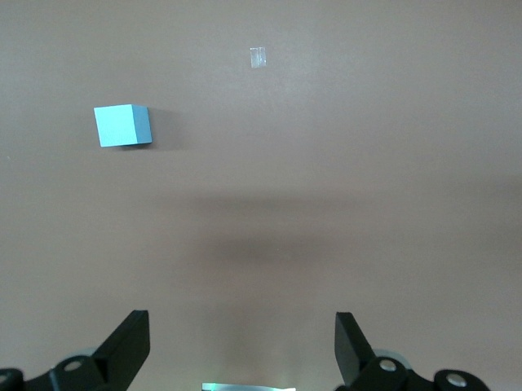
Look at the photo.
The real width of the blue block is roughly 3.0 in.
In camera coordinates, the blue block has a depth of 19.1 in.
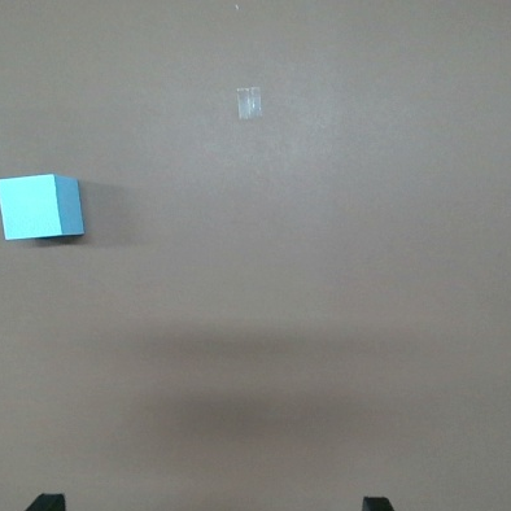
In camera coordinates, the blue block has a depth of 19.6 in.
